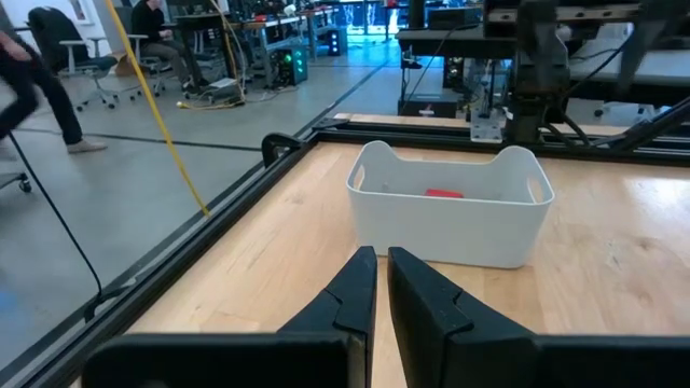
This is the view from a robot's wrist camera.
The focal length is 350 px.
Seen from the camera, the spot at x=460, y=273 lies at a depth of 0.350 metres.
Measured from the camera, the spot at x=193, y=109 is 3.933 metres away.
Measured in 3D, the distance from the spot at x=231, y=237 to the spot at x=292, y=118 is 3.146 metres.
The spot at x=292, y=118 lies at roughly 3.430 metres from the camera.
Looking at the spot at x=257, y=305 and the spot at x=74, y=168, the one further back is the spot at x=74, y=168.
